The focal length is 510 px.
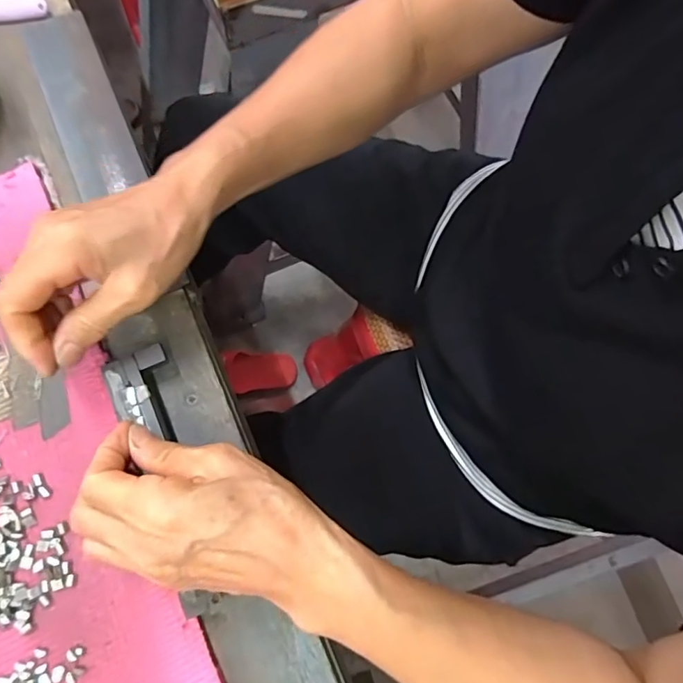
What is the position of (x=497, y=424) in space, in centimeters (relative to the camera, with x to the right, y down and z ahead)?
(10.9, 5.9, 37.8)

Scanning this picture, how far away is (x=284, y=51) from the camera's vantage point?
536 millimetres

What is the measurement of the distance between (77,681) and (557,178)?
36.9cm

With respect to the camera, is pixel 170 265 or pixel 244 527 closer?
pixel 244 527

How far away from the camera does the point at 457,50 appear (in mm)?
332

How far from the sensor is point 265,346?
1053 mm

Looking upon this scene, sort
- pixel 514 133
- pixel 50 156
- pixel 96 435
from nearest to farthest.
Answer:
pixel 96 435 < pixel 50 156 < pixel 514 133

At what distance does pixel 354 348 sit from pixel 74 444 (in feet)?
1.52

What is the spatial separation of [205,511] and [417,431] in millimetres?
290

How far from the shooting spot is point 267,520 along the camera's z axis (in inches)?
9.42

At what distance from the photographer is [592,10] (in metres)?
0.24

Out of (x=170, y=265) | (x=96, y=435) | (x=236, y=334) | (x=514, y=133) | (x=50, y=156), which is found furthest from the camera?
(x=236, y=334)

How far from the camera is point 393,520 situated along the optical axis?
1.526 feet

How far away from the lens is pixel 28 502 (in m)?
0.29

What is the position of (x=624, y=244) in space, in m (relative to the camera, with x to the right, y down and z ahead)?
(0.118, -0.041, 0.226)

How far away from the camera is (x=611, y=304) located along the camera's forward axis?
24.3cm

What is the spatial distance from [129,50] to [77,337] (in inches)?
51.41

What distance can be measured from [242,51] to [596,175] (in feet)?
1.36

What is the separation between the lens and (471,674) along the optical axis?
0.25 meters

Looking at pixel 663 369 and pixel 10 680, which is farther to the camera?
pixel 10 680

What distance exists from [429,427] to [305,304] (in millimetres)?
643

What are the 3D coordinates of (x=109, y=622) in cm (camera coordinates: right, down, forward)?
(-13.3, 16.0, 28.5)
